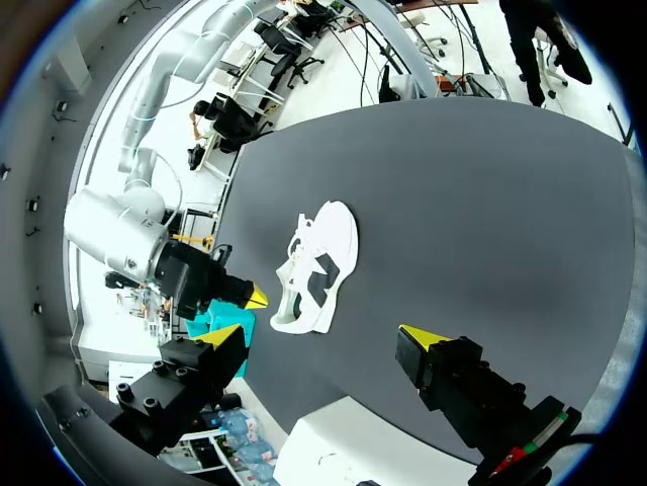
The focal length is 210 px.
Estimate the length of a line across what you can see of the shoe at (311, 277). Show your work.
Actual size ~ 29.9 cm
Edge pixels: (288, 333), (343, 202)
Size in pixels = sqrt((343 - 288)**2 + (333 - 202)**2) = 142 px
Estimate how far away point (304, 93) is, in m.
2.26
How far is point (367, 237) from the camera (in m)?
0.42
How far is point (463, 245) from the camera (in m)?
0.29
